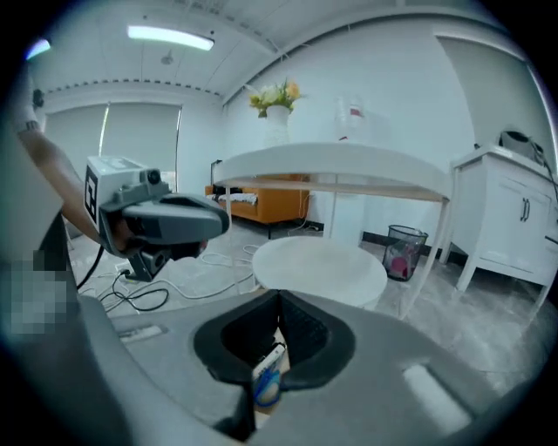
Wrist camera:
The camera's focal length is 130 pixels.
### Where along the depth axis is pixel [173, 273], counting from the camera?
572mm

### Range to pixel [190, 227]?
104mm

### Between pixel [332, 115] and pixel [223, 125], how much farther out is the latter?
1590mm

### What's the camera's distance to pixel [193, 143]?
2437mm

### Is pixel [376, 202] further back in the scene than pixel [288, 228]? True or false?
False

